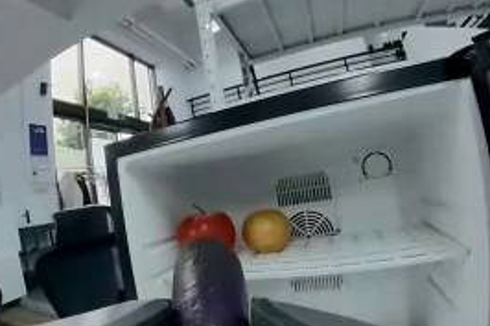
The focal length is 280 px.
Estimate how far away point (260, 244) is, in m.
0.356
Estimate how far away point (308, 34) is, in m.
1.275
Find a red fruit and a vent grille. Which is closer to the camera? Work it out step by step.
Red fruit: at (216, 225), depth: about 35.6 cm
Vent grille: at (293, 190), depth: about 44.3 cm
Depths: 35.6 < 44.3
Closer: red fruit
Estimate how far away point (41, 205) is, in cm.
331.1
